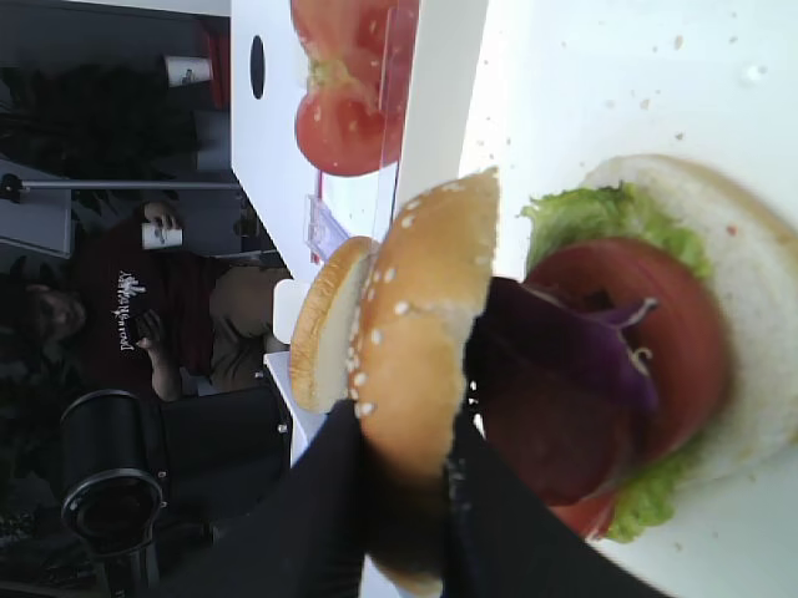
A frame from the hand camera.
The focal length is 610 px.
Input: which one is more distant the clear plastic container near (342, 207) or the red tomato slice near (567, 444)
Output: the clear plastic container
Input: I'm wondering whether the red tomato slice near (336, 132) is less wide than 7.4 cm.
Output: yes
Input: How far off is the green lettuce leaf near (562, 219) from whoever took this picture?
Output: around 17.1 cm
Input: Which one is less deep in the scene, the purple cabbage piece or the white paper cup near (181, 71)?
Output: the purple cabbage piece
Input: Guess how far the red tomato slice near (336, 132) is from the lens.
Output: around 26.2 cm
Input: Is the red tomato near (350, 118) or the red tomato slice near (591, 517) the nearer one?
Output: the red tomato slice
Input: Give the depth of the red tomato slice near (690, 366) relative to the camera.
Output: around 12.5 cm
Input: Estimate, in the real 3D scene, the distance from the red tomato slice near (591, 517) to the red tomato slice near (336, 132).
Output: around 18.1 cm
